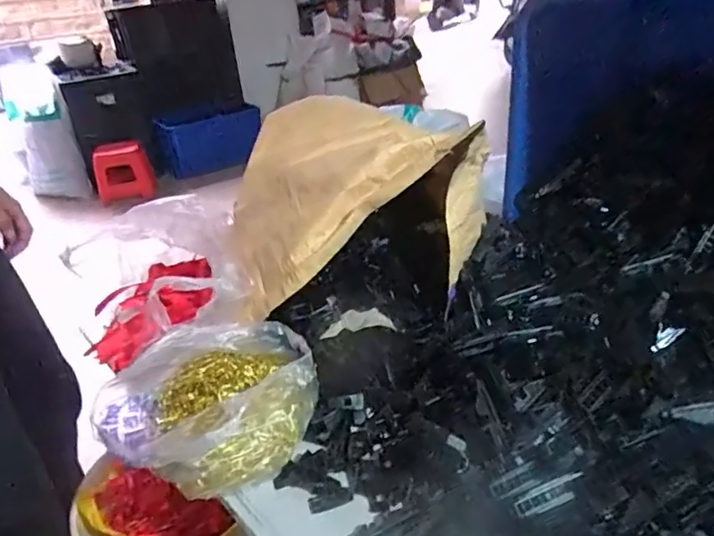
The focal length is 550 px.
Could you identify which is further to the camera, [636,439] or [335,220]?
[335,220]

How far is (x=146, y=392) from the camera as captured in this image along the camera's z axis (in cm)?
67.5

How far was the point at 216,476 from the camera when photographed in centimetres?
56.2

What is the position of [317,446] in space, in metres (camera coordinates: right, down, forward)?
(-0.043, 0.197, 0.609)

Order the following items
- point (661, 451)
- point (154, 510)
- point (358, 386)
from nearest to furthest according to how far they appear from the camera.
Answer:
point (661, 451), point (358, 386), point (154, 510)

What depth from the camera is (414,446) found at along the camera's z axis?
1.949ft

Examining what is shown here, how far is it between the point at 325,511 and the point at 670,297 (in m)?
0.42

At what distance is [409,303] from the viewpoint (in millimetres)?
750

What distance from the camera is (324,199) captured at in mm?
704

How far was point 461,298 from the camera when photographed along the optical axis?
0.70m

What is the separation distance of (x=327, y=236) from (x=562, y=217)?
32.5 cm

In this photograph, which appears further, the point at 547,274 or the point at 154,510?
the point at 154,510

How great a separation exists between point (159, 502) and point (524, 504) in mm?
536

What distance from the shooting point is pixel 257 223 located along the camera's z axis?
31.12 inches

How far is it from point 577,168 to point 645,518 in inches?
19.23

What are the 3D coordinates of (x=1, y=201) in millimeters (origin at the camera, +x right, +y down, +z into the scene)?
(-489, -92, 761)

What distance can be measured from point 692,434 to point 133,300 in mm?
744

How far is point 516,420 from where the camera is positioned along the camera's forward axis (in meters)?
0.57

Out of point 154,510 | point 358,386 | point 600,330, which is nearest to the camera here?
point 600,330

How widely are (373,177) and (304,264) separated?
13.8cm

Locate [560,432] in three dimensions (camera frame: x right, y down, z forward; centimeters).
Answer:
(19.8, 16.0, 54.0)

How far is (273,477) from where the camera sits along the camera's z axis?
577 millimetres

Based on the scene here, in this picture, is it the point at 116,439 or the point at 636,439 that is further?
the point at 116,439
